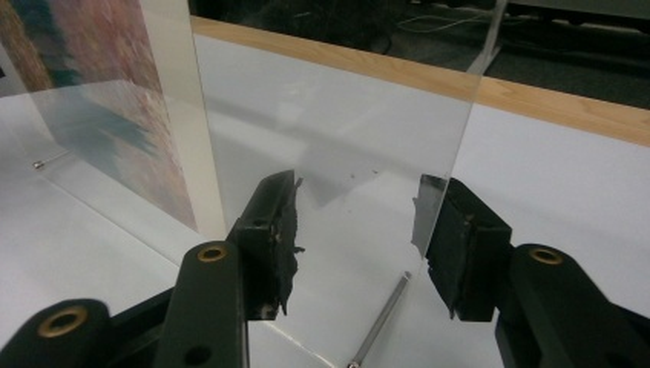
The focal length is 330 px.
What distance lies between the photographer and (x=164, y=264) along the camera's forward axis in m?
0.221

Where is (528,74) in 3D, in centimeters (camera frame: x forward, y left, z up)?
(146.3, -90.0, 48.3)

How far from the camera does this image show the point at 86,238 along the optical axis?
242 millimetres

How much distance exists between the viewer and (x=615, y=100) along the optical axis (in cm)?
129.0

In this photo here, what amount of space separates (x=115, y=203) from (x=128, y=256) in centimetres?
6.1

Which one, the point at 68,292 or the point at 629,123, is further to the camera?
the point at 629,123

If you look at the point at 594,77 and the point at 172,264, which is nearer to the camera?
the point at 172,264

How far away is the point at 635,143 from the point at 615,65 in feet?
5.295

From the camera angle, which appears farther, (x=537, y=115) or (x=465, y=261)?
(x=537, y=115)

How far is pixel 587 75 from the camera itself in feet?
4.660

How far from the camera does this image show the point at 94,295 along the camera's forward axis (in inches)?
8.24

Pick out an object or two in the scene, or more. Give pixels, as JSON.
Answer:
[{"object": "thin metal pin", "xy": [379, 318]}]

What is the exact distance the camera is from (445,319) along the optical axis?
0.605 feet

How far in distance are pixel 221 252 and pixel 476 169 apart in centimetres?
23.6

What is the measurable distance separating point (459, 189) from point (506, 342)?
38 mm

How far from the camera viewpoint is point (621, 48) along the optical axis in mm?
1513

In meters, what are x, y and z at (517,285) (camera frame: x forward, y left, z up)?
(0.064, -0.038, -0.020)

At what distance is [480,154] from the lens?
27.0 cm
